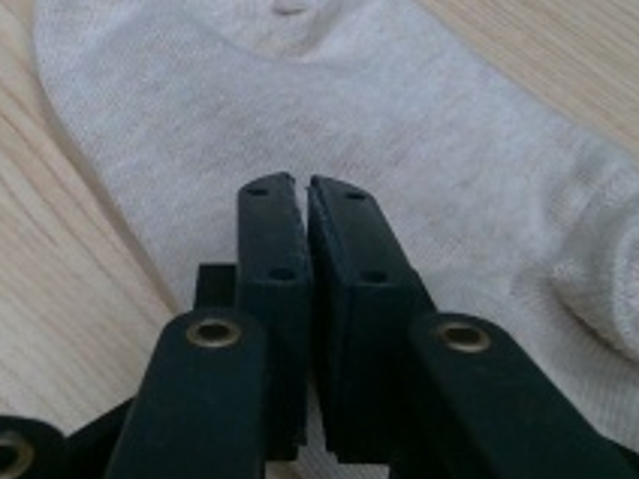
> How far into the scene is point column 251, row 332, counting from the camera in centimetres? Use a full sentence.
The image puts point column 251, row 332 at a depth of 7.0 centimetres.
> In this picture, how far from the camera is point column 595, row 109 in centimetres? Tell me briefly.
The scene depth at point column 595, row 109 is 14.0 centimetres.
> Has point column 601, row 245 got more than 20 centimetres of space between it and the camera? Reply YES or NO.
NO
